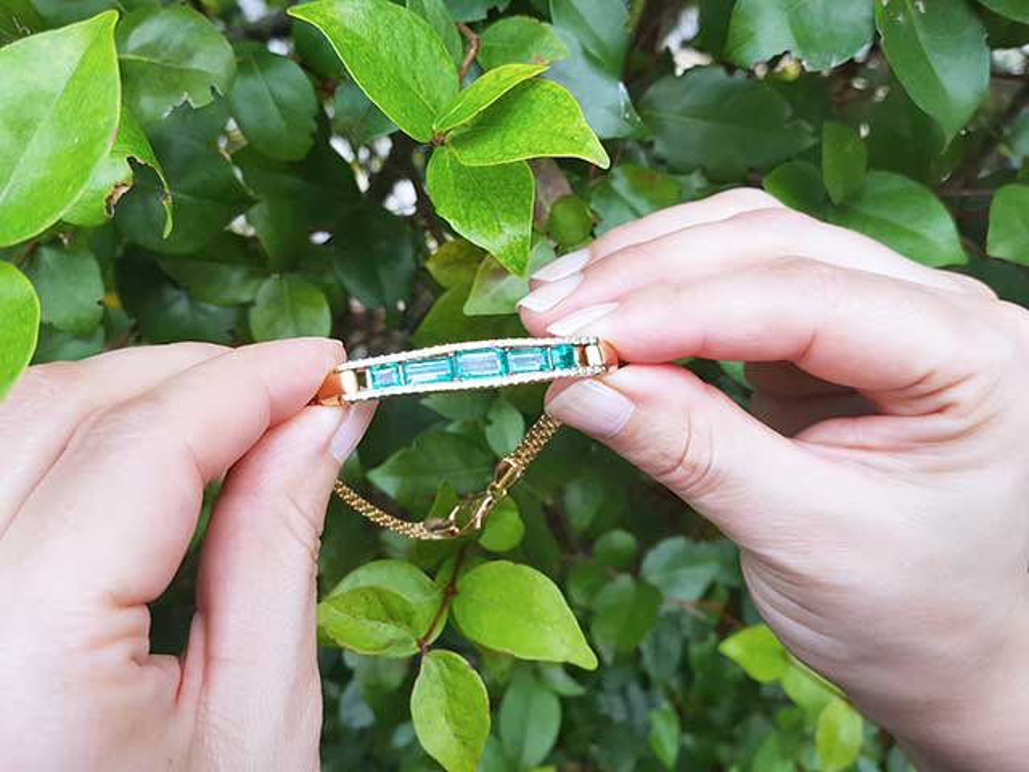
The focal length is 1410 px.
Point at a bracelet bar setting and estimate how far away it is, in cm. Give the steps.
Position in the image: (467, 367)
Opposite edges: (319, 390), (611, 351)
Apparent size = √((611 - 319)² + (390 - 351)²) = 295 px
Real size ≈ 4.0 cm
Distance = focal length · real size / apparent size = 1410 · 4.0 / 295 = 19.1 cm
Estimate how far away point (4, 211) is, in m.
0.159
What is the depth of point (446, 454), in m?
0.236
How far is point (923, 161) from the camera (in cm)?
24.5
